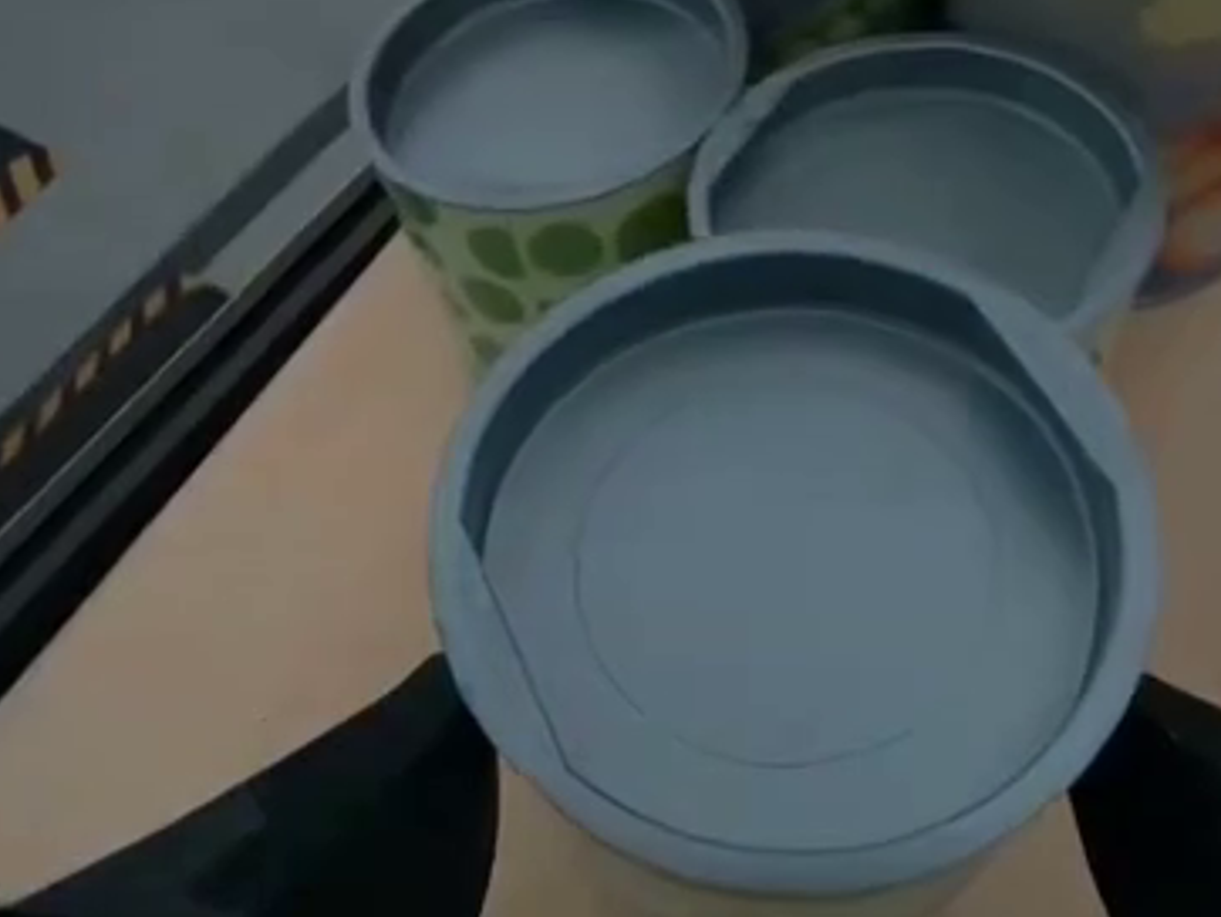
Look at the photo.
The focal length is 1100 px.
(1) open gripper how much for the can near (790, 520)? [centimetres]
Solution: 5.9 centimetres.
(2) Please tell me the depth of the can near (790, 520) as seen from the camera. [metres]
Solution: 0.095 metres.
